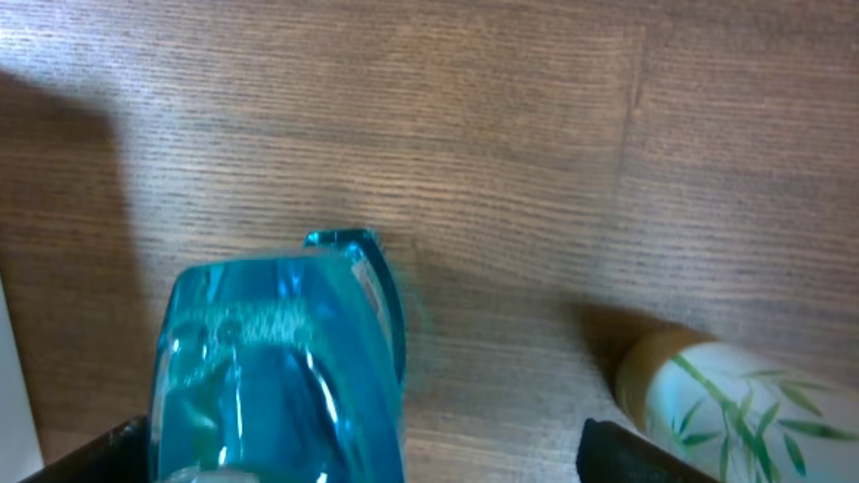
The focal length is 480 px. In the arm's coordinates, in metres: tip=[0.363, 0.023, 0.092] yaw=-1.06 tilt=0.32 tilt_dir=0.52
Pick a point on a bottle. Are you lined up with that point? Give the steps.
Bottle: at (746, 415)
Where the gripper would land: (383, 323)
Gap right in the image ≈ 0.100 m
Gap up in the image ≈ -0.010 m
Image right, in the arm's axes = (cos(yaw), sin(yaw)) = (cos(-1.06), sin(-1.06)) = (0.489, -0.872)
Image up, in the arm's axes = (-sin(yaw), cos(yaw)) = (0.872, 0.489)
Move = gap right × image right + gap up × image up = 0.100 × (0.489, -0.872) + (-0.010) × (0.872, 0.489) = (0.040, -0.092) m
New position = tip + move = (0.363, 0.023) + (0.040, -0.092) = (0.403, -0.069) m
Distance to move = √(0.040² + (-0.092)²) = 0.100 m
Lined up (within 0.02 m)? 0.100 ≥ 0.02, so no
